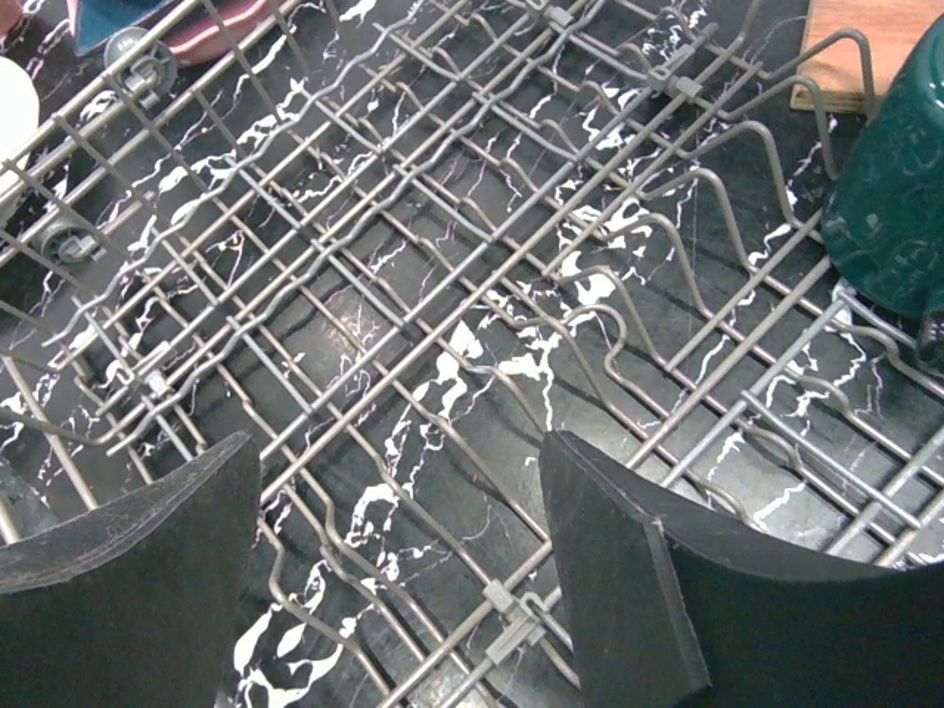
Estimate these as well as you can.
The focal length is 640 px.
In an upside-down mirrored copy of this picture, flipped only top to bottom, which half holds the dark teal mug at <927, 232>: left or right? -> right
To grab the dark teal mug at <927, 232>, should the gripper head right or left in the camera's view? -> right
